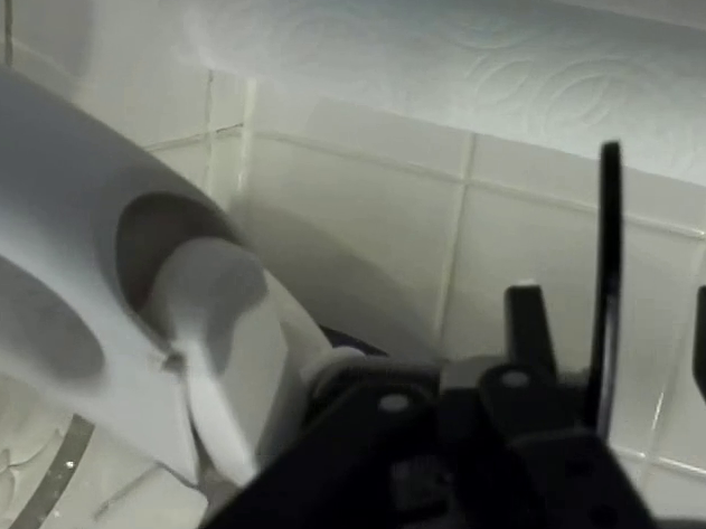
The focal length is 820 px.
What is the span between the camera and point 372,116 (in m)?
0.38

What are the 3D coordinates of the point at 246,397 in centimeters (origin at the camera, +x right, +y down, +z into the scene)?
(-1.9, 2.4, 15.4)

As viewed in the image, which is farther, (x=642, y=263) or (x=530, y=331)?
(x=642, y=263)

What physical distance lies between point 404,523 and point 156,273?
5.8cm

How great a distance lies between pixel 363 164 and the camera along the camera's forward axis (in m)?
0.39

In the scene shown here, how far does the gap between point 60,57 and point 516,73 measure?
15.4 cm

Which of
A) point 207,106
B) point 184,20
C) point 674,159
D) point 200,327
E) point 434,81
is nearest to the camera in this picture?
point 200,327

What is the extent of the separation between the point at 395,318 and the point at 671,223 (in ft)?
0.46

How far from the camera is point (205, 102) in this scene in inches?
14.83

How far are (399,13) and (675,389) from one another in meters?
0.20

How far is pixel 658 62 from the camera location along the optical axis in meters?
0.26

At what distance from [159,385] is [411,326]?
26.4 cm

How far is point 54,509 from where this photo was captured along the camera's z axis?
33.1 centimetres

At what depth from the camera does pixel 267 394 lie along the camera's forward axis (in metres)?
0.16

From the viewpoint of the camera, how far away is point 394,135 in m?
0.38

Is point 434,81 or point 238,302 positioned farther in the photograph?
point 434,81

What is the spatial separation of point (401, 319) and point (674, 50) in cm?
19.5

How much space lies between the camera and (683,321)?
346 mm

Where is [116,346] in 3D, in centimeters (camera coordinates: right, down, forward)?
(-3.8, 1.3, 14.3)

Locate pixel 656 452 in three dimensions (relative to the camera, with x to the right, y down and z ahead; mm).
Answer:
(141, 88, 369)

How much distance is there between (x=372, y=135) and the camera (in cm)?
38.3

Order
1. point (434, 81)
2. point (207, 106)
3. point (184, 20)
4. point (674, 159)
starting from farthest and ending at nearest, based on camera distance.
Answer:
point (207, 106) > point (184, 20) > point (434, 81) > point (674, 159)
